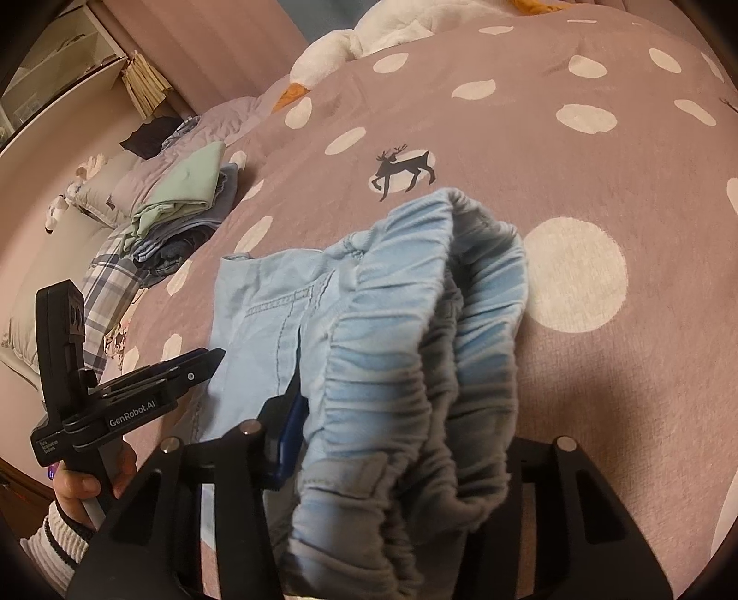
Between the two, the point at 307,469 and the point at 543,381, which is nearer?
the point at 307,469

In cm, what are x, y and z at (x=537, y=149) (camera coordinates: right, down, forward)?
(13.5, -12.2, 17.5)

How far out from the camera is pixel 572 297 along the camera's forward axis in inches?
4.29

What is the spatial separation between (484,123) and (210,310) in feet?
1.17

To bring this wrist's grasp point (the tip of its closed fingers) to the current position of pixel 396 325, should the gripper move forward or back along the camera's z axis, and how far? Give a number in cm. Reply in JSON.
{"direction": "back", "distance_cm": 5.5}

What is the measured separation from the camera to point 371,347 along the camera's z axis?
0.07 m

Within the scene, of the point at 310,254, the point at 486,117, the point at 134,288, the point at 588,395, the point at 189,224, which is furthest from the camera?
the point at 134,288

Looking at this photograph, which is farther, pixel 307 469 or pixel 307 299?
pixel 307 299

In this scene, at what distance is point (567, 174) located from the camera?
0.15m

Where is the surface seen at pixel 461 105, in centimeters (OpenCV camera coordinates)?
(11.1, -24.1, 27.5)

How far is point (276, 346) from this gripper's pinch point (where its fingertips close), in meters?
0.05

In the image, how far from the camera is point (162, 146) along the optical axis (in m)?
0.89

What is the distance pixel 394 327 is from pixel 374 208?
0.18m

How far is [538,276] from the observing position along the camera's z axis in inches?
4.92

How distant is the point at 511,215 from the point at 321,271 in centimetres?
12.0

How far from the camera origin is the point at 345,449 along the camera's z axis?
6.1 cm

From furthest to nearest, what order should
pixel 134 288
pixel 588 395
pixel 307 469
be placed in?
1. pixel 134 288
2. pixel 588 395
3. pixel 307 469

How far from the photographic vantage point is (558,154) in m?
0.16

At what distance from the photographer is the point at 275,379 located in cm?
12.3

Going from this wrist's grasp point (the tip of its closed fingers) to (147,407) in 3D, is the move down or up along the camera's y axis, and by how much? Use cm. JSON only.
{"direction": "down", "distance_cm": 2.4}

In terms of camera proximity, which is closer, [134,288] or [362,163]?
[362,163]

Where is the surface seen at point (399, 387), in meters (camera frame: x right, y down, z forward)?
(0.007, 0.021, 0.067)

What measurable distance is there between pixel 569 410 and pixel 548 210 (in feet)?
0.38

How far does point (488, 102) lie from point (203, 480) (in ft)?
1.29

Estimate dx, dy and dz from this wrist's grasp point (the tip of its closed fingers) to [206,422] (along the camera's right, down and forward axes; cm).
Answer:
(-10.9, 4.3, 2.2)

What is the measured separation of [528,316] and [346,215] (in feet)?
0.59

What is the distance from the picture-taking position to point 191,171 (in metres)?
0.38
